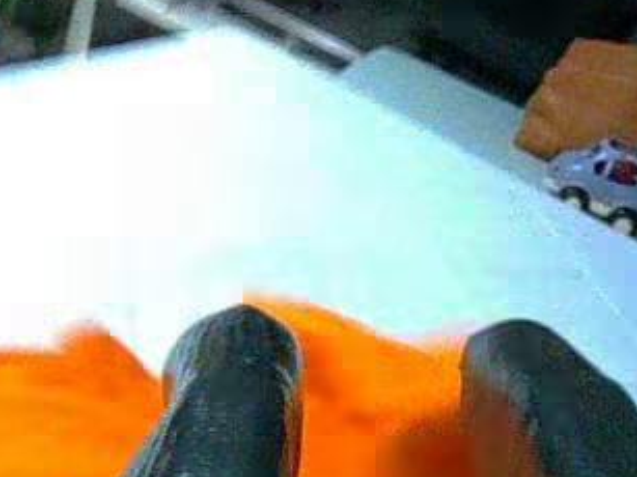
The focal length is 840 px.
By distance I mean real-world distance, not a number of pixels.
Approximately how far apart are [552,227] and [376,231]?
19.1cm

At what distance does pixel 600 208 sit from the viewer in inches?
53.25

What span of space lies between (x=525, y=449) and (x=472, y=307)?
17.29 inches

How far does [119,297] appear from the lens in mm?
390

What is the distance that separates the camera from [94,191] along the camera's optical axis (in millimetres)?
460

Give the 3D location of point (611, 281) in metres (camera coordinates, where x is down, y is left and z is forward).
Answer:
(0.032, -0.214, 0.617)

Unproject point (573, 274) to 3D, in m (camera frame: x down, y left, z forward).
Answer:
(0.027, -0.182, 0.603)

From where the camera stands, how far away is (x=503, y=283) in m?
0.55

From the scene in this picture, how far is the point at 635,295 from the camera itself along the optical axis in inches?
24.07

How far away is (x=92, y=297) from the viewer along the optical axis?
383mm

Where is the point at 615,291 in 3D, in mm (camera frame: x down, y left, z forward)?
(39, -212, 604)

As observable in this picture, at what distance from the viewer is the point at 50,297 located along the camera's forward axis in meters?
0.37

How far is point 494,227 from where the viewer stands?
624mm

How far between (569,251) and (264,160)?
0.24 meters

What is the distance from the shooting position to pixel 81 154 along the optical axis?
1.605 ft
